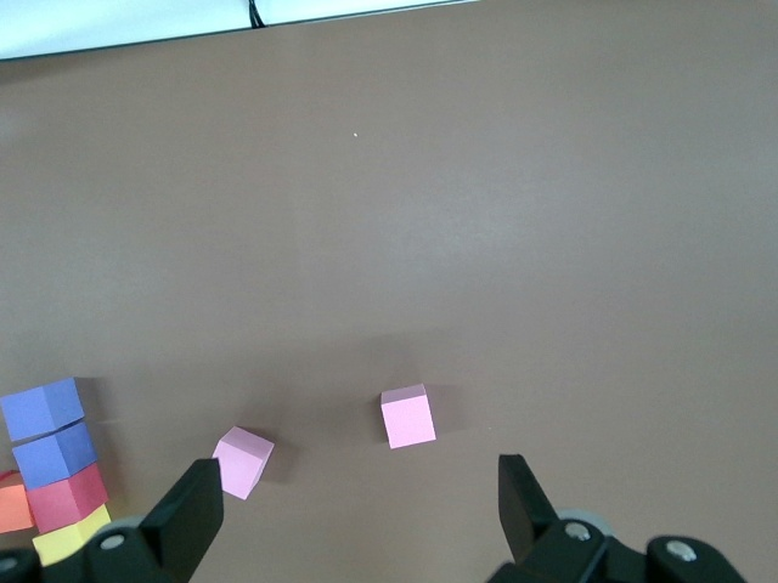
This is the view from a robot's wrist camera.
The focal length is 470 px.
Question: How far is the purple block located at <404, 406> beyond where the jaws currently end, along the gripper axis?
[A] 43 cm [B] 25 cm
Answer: [A] 43 cm

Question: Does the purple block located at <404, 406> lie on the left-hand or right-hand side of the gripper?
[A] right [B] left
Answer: [A] right

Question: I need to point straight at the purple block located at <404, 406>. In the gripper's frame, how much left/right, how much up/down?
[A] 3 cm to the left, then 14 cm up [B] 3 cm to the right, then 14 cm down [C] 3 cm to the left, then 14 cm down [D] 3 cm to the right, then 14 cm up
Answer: [B] 3 cm to the right, then 14 cm down

